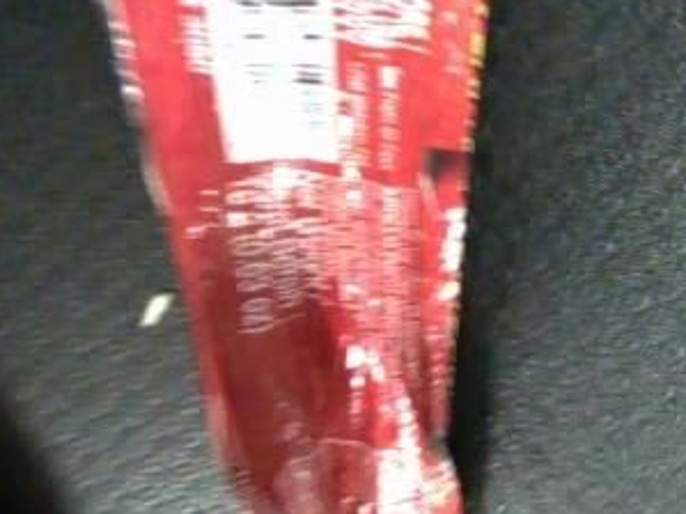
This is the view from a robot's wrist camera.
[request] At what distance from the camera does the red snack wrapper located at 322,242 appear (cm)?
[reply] about 10.3 cm
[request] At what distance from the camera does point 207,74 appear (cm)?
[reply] about 9.8 cm
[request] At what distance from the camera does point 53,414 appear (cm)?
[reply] about 13.4 cm
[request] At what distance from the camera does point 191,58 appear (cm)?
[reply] about 9.8 cm
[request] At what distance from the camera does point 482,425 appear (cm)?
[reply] about 11.1 cm
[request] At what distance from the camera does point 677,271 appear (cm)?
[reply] about 9.7 cm
